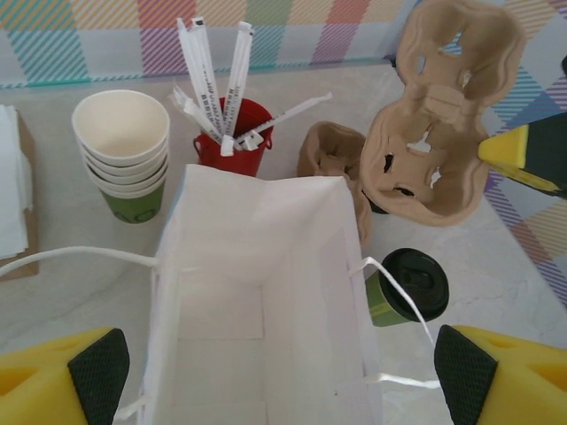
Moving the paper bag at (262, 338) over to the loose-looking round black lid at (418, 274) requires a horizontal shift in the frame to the right.
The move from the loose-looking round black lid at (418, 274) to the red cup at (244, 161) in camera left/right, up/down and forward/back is 20.8 cm to the left, 13.9 cm up and 4.5 cm forward.
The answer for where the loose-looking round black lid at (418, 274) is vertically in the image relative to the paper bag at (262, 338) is up.
